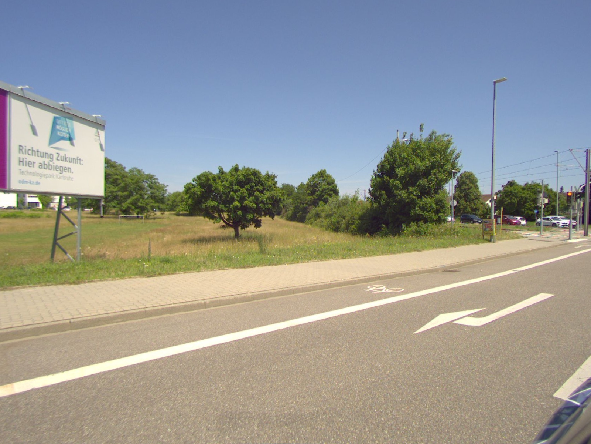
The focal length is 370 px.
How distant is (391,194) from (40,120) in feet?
111

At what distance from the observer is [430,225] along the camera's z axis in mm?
33303

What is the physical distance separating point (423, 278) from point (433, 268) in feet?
6.41

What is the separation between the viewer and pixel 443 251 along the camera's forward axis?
1513 cm

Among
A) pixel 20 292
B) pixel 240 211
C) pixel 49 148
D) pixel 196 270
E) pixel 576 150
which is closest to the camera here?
pixel 20 292

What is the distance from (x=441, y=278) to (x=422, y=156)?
30.4m

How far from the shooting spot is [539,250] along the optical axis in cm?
1737

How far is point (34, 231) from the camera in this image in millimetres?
50692

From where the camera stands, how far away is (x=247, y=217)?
30636mm

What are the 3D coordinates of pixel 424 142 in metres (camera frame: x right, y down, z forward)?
(14.04, -8.37, 40.40)

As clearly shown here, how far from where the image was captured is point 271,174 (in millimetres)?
33374

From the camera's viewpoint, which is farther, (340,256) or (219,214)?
(219,214)

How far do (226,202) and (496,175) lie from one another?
1959cm

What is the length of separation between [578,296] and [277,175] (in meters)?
27.4

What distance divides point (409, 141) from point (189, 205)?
985 inches

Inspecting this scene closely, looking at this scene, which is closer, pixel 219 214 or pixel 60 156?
pixel 60 156

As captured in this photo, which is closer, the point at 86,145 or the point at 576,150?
the point at 86,145

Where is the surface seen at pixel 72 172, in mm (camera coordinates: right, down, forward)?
(-10745, -2283, 17271)

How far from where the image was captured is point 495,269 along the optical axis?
11433 millimetres

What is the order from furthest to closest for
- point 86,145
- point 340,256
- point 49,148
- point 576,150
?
point 576,150 → point 86,145 → point 49,148 → point 340,256

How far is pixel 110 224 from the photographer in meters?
78.5

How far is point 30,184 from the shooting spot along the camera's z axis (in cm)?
1495

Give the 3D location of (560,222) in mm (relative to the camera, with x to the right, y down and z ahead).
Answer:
(35312, 17, 50140)
